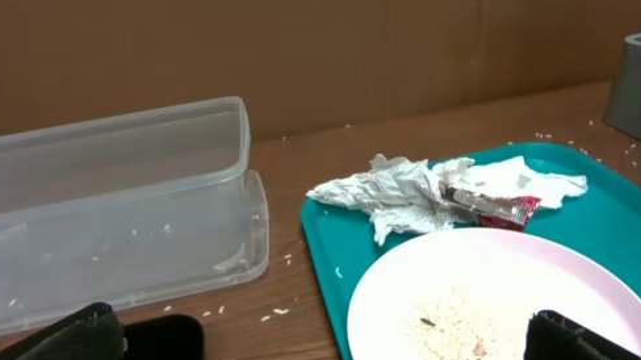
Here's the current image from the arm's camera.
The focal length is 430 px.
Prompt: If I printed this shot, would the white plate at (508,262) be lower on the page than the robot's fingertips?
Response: No.

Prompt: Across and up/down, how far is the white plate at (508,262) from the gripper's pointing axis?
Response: Move the gripper 0.140 m to the right and 0.128 m down.

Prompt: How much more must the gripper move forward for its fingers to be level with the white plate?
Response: I'd say 0.191 m.

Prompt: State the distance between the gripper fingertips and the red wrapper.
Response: My estimate: 0.288 m.

